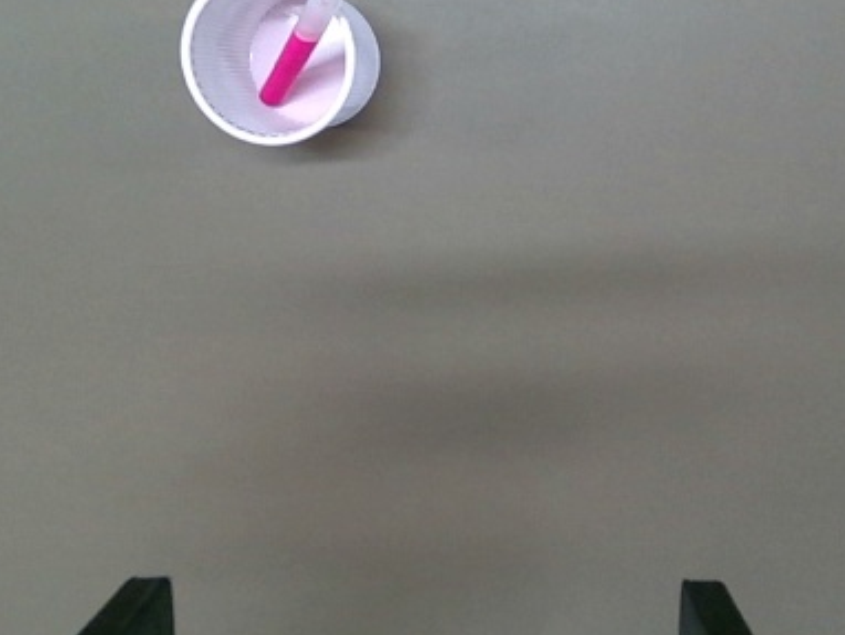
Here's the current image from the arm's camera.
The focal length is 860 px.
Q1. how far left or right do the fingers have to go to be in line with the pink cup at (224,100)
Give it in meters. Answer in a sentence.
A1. Lining my fingers up with the pink cup at (224,100) takes a sideways move of 0.133 m left.

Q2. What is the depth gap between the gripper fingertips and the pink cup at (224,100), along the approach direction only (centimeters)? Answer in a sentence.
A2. To be level with the pink cup at (224,100), the gripper must still advance 31.6 cm.

